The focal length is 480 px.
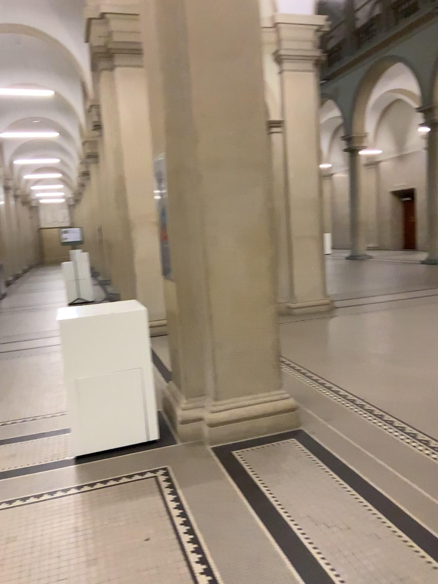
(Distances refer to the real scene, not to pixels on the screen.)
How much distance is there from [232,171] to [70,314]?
1.50 m

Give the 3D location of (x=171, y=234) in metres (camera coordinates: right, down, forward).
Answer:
(-0.36, -0.40, 3.55)

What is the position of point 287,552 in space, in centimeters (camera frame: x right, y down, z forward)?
(31, 122, 226)

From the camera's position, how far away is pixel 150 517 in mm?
2600

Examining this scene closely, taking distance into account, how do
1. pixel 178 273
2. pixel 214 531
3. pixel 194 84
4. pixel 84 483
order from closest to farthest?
pixel 214 531 < pixel 84 483 < pixel 194 84 < pixel 178 273

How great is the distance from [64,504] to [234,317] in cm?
162

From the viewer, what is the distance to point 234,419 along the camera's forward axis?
3.54m

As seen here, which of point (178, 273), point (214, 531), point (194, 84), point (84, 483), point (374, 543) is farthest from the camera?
point (178, 273)

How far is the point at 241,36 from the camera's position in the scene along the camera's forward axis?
3.30 meters

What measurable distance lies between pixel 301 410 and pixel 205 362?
0.95 metres

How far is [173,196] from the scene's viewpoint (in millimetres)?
3449

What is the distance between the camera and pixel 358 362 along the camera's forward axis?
4949mm

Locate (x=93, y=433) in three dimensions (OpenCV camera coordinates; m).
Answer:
(-0.89, 1.00, 3.40)

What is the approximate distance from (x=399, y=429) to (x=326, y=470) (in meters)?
0.80

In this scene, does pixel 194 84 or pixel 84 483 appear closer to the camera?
pixel 84 483

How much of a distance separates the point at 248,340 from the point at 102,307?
42.7 inches

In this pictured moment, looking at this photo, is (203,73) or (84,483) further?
(203,73)

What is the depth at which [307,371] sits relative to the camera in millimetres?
4828

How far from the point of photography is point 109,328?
3.38 metres

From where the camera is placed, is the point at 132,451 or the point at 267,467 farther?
the point at 132,451

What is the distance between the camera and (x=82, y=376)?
334 centimetres

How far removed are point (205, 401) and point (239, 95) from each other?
2192 mm

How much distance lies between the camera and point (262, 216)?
11.4ft
